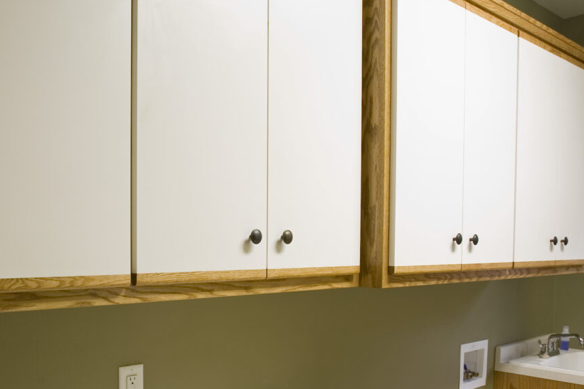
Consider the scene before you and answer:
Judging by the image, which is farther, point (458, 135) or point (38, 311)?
point (458, 135)

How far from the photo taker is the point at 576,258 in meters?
2.78

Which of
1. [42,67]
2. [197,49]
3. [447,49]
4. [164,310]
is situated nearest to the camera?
[42,67]

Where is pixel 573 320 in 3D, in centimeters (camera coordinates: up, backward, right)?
(-73, -351, 154)

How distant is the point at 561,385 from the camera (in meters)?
2.78

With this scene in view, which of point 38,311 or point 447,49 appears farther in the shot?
point 447,49

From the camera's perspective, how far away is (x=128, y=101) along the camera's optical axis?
111 centimetres

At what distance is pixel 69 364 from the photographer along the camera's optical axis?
133 centimetres

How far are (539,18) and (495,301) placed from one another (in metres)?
1.55

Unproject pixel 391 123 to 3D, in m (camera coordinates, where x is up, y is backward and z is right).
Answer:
(0.19, -1.72, 0.26)

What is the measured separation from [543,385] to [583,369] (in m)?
0.50

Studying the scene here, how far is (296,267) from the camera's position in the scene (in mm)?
1448

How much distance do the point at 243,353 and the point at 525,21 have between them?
1.58m

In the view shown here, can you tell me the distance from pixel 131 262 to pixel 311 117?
63 centimetres

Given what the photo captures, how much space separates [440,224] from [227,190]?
0.83 m

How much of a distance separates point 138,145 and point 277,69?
0.45 metres

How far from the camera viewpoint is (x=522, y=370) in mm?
2901

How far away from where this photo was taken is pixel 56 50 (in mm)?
1016

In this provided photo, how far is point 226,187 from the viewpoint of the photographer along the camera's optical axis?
128 centimetres

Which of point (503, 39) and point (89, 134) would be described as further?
point (503, 39)

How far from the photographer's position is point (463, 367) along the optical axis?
9.13 feet

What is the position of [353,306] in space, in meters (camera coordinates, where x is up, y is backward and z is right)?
(-0.42, -2.17, 0.21)

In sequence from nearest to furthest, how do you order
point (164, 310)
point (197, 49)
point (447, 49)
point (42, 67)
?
point (42, 67), point (197, 49), point (164, 310), point (447, 49)
